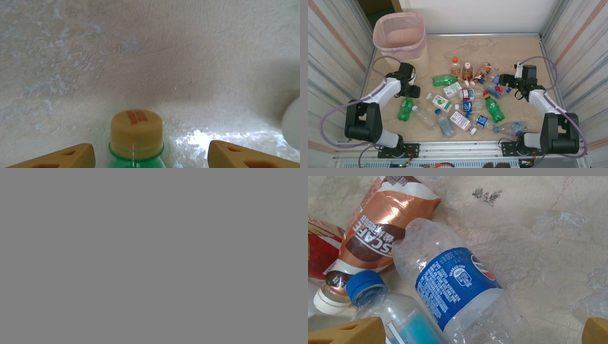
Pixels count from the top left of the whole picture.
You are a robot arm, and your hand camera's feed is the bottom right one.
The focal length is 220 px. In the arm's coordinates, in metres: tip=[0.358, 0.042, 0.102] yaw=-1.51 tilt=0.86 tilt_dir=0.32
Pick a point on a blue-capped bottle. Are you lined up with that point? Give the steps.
Blue-capped bottle: pixel (401, 338)
Where the gripper would land if it went straight down: (503, 328)
Offset right in the image ~ -0.071 m
Offset up in the image ~ -0.008 m
Image right, in the arm's axes = (cos(yaw), sin(yaw)) = (cos(-1.51), sin(-1.51)) = (0.061, -0.998)
Image up, in the arm's axes = (-sin(yaw), cos(yaw)) = (0.998, 0.061)
Move = offset right * image right + offset up * image up = -0.071 * (0.061, -0.998) + (-0.008) * (0.998, 0.061) = (-0.012, 0.070) m
New position = tip + move = (0.358, 0.042) + (-0.012, 0.070) = (0.346, 0.112) m
Length of the move = sqrt((-0.012)**2 + 0.070**2) = 0.071 m
Lined up (within 0.02 m)? 0.071 >= 0.02, so no
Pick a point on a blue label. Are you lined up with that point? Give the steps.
Blue label: pixel (460, 295)
Where the gripper would land if it went straight down: (503, 328)
Offset right in the image ~ -0.026 m
Offset up in the image ~ 0.021 m
Image right, in the arm's axes = (cos(yaw), sin(yaw)) = (cos(-1.51), sin(-1.51)) = (0.061, -0.998)
Image up, in the arm's axes = (-sin(yaw), cos(yaw)) = (0.998, 0.061)
Move = offset right * image right + offset up * image up = -0.026 * (0.061, -0.998) + 0.021 * (0.998, 0.061) = (0.019, 0.027) m
New position = tip + move = (0.358, 0.042) + (0.019, 0.027) = (0.377, 0.069) m
Length of the move = sqrt(0.019**2 + 0.027**2) = 0.033 m
Lined up (within 0.02 m)? 0.033 >= 0.02, so no
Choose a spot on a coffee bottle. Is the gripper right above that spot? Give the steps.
Coffee bottle: pixel (379, 229)
Where the gripper would land if it went straight down: (503, 328)
Offset right in the image ~ -0.105 m
Offset up in the image ~ 0.080 m
Image right, in the arm's axes = (cos(yaw), sin(yaw)) = (cos(-1.51), sin(-1.51)) = (0.061, -0.998)
Image up, in the arm's axes = (-sin(yaw), cos(yaw)) = (0.998, 0.061)
Move = offset right * image right + offset up * image up = -0.105 * (0.061, -0.998) + 0.080 * (0.998, 0.061) = (0.073, 0.110) m
New position = tip + move = (0.358, 0.042) + (0.073, 0.110) = (0.431, 0.152) m
Length of the move = sqrt(0.073**2 + 0.110**2) = 0.132 m
Lined up (within 0.02 m)? 0.132 >= 0.02, so no
